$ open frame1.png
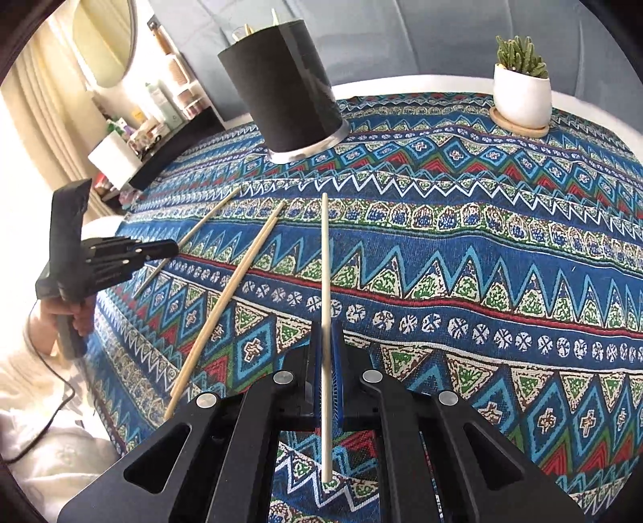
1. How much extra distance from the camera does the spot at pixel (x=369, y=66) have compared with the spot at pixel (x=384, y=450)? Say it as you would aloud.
Thirty-two centimetres
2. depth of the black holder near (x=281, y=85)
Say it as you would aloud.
Twenty-one centimetres
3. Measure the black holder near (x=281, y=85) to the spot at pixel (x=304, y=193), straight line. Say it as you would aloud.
Thirteen centimetres
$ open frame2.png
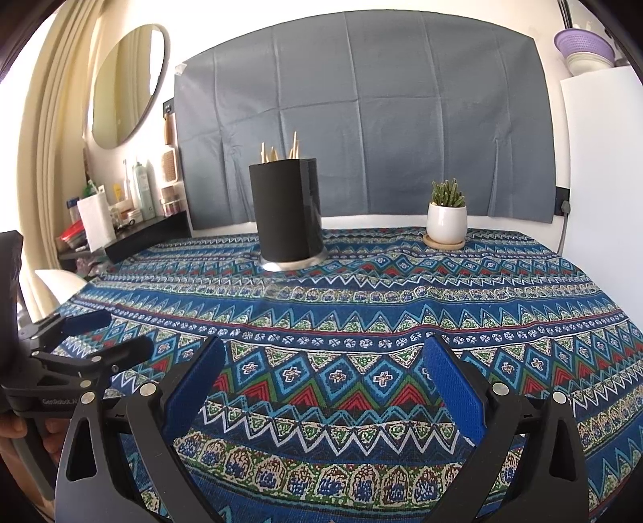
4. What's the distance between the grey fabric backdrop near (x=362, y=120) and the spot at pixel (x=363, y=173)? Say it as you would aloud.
Fourteen centimetres
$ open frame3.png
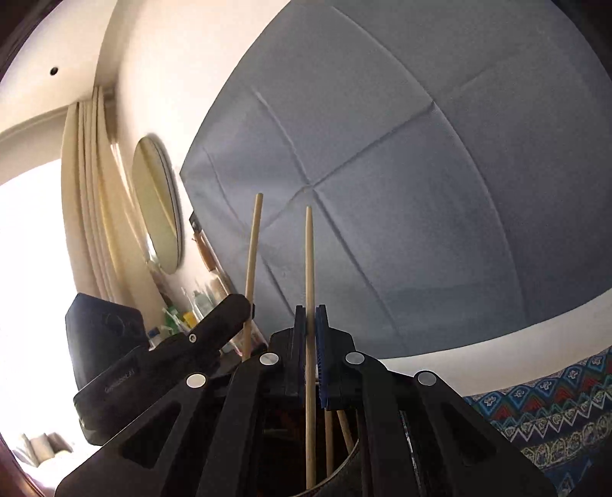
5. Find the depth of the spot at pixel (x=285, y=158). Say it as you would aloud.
Thirty-five centimetres
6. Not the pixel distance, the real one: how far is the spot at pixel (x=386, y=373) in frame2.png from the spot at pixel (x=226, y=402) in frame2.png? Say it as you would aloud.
Twelve centimetres
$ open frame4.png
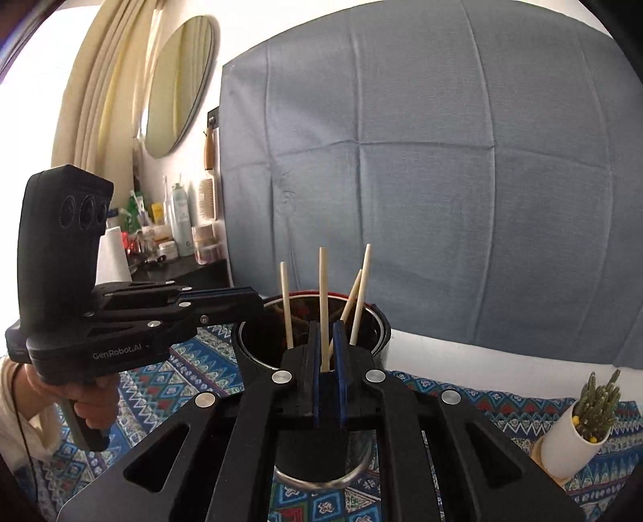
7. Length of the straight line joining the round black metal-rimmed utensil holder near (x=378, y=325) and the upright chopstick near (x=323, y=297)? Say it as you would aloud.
Five centimetres
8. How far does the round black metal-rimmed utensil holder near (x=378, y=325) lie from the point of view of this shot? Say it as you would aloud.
Seventeen centimetres
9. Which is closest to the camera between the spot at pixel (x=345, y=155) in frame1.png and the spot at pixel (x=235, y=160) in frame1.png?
The spot at pixel (x=345, y=155) in frame1.png
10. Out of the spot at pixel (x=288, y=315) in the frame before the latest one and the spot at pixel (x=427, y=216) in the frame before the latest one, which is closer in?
The spot at pixel (x=427, y=216) in the frame before the latest one
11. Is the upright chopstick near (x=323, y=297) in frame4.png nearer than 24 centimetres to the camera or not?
Yes
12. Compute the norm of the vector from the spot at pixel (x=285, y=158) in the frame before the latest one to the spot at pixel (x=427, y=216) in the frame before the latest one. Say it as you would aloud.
Twenty-three centimetres
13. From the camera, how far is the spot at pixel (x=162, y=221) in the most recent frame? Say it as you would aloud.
Seventy-two centimetres
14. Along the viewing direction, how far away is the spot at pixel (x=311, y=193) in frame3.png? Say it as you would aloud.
Thirty-four centimetres
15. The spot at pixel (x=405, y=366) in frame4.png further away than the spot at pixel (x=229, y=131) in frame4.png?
No
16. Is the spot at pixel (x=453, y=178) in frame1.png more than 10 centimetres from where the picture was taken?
Yes
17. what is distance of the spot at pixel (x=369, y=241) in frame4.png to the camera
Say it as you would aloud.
Thirty-nine centimetres
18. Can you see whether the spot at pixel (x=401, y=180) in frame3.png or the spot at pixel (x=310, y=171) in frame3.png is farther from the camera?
The spot at pixel (x=310, y=171) in frame3.png
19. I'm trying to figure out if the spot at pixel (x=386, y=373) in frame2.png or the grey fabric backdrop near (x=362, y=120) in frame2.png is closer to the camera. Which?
The spot at pixel (x=386, y=373) in frame2.png
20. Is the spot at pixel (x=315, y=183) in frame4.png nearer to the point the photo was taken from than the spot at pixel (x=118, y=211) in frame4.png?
Yes
